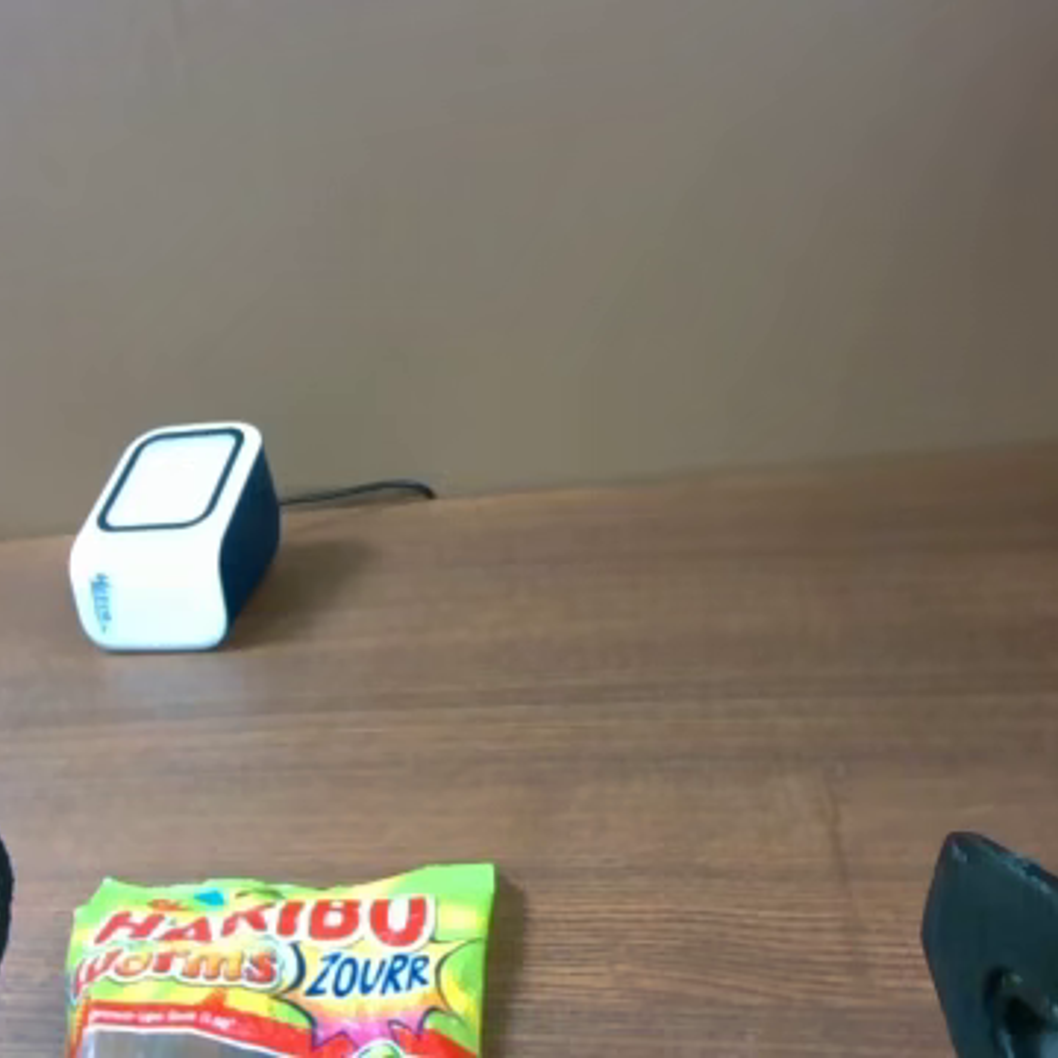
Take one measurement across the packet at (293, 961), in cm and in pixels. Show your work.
Actual span: about 12.6 cm
Edges: (69, 961), (483, 961)
Apparent span = 483 - 69 = 414 px
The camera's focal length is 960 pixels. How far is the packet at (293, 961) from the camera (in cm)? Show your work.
Distance from the camera = focal length * actual span / apparent span = 960 * 12.6 / 414 = 29.2 cm
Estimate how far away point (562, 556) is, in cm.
54.7
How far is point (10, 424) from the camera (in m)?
0.662
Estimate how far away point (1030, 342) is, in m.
0.558
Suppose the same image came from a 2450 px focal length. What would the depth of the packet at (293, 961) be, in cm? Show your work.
Distance from the camera = focal length * actual span / apparent span = 2450 * 12.6 / 414 = 74.6 cm
